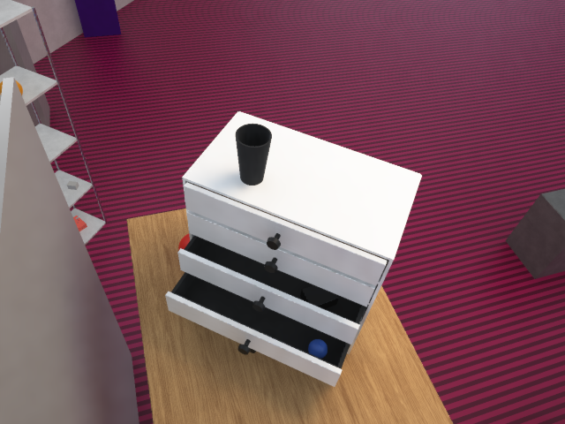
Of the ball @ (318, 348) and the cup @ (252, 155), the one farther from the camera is the ball.
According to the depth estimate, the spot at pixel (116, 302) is 216.6 centimetres from the camera.
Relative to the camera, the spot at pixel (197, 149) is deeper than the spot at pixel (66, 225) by 172.5 centimetres.
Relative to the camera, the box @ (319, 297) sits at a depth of 98.5 centimetres.
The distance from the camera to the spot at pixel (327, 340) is 104.1 centimetres.
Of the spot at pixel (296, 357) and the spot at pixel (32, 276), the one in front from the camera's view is the spot at pixel (32, 276).
